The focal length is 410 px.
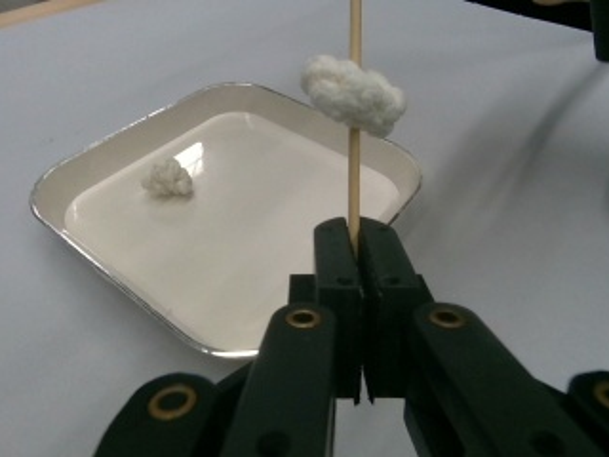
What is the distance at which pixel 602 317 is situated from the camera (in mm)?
178

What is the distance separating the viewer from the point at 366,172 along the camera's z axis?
0.23 meters

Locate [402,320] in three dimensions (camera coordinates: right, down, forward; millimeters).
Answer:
(18, 17, 74)

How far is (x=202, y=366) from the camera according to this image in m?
0.16

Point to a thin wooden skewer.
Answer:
[354, 162]

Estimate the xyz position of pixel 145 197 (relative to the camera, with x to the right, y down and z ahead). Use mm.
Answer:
(-82, -16, 215)

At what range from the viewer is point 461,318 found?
0.219ft

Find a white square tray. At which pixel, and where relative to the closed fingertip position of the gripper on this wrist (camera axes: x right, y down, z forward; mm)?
(96, 162), offset (-120, -42, 103)

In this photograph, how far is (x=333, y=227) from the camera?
0.328ft

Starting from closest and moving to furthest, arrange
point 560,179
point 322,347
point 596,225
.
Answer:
point 322,347 → point 596,225 → point 560,179

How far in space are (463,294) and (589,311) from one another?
0.06m

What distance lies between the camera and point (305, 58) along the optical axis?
33.9 cm

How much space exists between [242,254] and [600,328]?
0.16 m

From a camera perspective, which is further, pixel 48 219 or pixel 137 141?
pixel 137 141

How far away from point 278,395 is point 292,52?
0.34 meters

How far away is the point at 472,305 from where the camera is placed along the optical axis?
0.590 ft

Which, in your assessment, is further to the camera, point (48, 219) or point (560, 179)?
point (560, 179)

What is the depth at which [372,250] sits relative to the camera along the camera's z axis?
0.290 ft

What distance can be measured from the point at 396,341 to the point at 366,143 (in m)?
0.18
